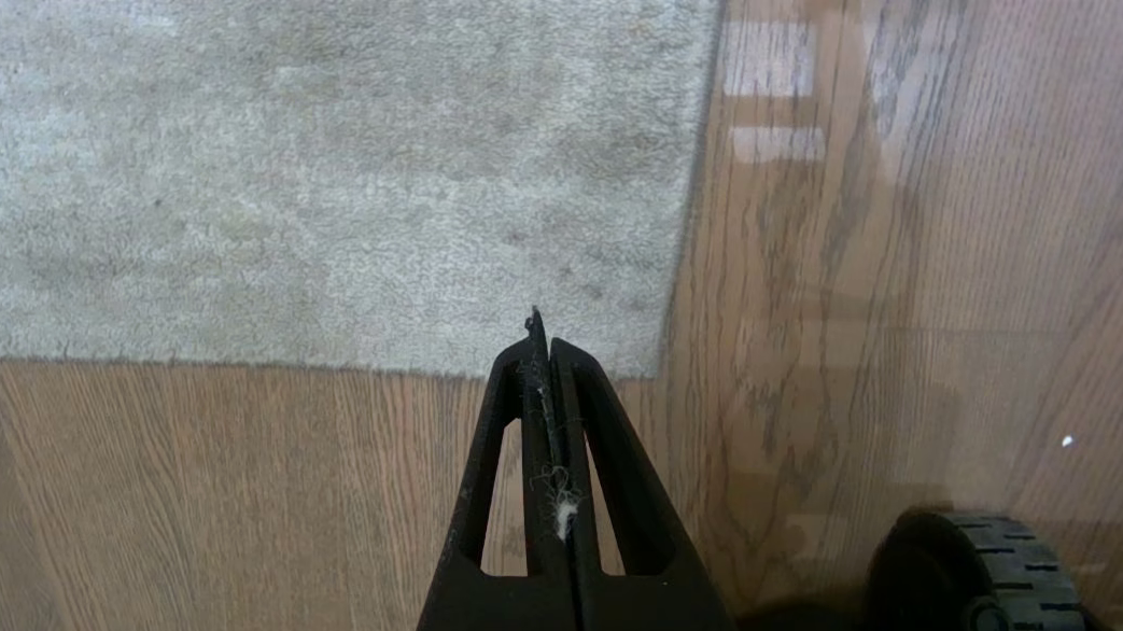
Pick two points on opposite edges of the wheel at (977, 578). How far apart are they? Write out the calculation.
Real size ≈ 13.2 cm
Endpoints: (868, 582), (1068, 576)
Apparent size = √((1068 - 868)² + (582 - 576)²) = 200 px
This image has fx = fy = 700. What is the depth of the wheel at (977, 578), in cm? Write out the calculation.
Distance from the camera = focal length × real size / apparent size = 700 × 13.2 / 200 = 46.2 cm
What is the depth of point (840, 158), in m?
0.435
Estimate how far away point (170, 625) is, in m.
0.604
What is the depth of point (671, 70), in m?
0.406
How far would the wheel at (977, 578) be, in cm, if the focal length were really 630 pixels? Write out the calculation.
Distance from the camera = focal length × real size / apparent size = 630 × 13.2 / 200 = 41.6 cm
